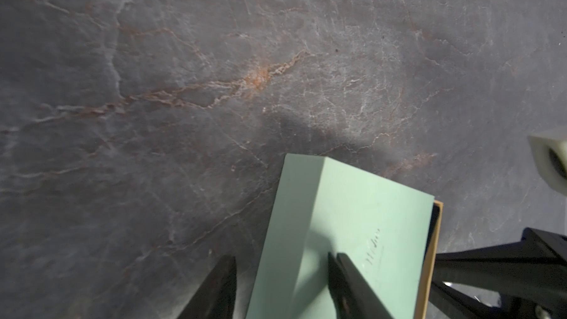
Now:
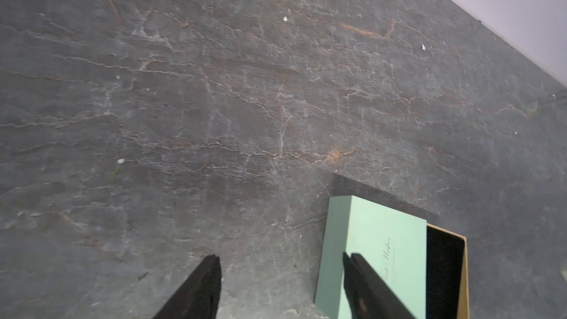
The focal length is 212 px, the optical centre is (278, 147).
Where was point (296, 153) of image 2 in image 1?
[164, 94]
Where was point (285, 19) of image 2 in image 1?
out of view
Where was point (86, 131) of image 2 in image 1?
out of view
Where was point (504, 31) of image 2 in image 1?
out of view
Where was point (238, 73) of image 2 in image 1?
out of view
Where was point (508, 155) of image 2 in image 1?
[503, 28]
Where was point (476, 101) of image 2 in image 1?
out of view
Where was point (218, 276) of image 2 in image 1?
on the gripper
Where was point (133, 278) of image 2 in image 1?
out of view
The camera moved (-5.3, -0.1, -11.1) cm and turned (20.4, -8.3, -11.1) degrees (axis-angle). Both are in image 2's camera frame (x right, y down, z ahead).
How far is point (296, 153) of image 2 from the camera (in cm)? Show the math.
Same point in image 1: (164, 94)
Lens distortion: small
Without the rotation = (164, 94) rotated by (-20.4, 8.3, 11.1) degrees = (208, 155)
Disparity in x = 208 - 296 = -88 px
Pixels from centre = 208 - 278 = -70 px
Depth = (focal length × move right - pixels from centre × move ahead) / disparity = (212 × (-5.3) - (-70) × (-11.1)) / (-88) = (-1123.6 - 777) / (-88) = -1900.6 / (-88) = 21.6 cm
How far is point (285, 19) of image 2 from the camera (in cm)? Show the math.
Same point in image 1: out of view, so can't triangulate
Estimated depth ≈ 24.7 cm
